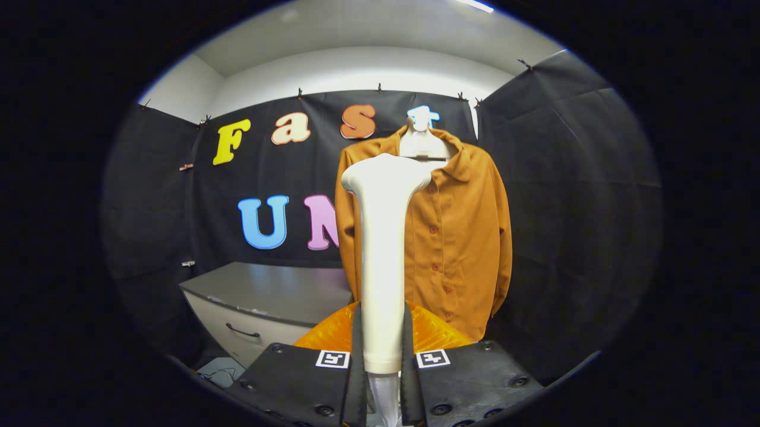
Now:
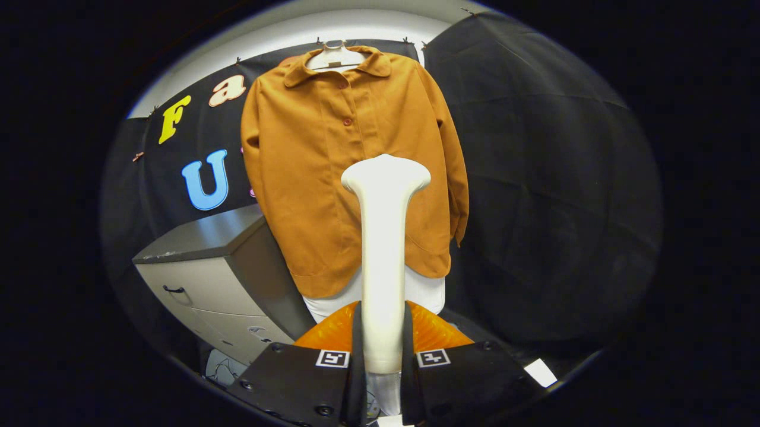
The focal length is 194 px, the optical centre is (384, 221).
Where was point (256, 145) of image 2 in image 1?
[352, 234]
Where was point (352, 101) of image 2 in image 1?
[439, 208]
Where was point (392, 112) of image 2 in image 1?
[468, 221]
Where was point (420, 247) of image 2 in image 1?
[467, 321]
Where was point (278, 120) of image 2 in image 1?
hidden
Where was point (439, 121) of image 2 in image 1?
[501, 226]
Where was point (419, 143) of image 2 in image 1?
[483, 248]
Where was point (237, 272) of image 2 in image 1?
hidden
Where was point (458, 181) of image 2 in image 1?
[504, 275]
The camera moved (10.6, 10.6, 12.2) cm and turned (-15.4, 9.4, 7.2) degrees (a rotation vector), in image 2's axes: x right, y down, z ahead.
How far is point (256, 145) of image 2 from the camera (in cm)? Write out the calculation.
In image 1: (352, 234)
Lens distortion: too large to triangulate
Estimated depth ≈ 29.9 cm
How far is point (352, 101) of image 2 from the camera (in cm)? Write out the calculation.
In image 1: (439, 208)
Lens distortion: too large to triangulate
Estimated depth ≈ 30.5 cm
